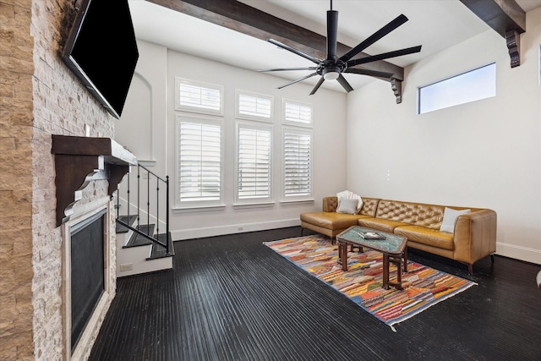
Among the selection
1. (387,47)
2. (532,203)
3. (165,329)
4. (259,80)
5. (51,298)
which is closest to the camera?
(51,298)

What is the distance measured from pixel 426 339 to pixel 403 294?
0.68 metres

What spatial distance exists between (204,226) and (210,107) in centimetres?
244

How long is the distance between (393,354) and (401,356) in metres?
0.05

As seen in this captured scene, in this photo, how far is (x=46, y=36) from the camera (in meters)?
1.12

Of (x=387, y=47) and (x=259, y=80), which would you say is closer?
(x=387, y=47)

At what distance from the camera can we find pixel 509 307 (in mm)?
2209

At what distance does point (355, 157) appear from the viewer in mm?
6086

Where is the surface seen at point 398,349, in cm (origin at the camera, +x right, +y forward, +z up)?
(98, 170, -129)

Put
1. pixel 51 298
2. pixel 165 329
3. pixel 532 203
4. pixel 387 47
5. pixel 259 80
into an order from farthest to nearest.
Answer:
pixel 259 80 > pixel 387 47 > pixel 532 203 > pixel 165 329 > pixel 51 298

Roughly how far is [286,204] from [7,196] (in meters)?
4.80

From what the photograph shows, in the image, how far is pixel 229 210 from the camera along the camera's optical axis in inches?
190

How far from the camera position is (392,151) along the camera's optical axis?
16.8 ft

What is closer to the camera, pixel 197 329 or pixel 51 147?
pixel 51 147

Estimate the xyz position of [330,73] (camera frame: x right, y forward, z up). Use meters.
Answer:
(0.71, 2.66, 1.27)

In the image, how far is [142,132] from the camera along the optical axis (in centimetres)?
402

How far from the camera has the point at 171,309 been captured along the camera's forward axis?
2223 mm

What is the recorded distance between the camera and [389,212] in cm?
460

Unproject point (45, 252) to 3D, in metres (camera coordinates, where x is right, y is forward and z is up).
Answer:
(-1.10, 1.09, -0.35)

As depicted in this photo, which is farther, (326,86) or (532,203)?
(326,86)

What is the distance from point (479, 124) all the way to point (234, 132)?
442 centimetres

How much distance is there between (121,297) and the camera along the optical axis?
240cm

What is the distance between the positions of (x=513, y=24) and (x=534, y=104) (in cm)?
116
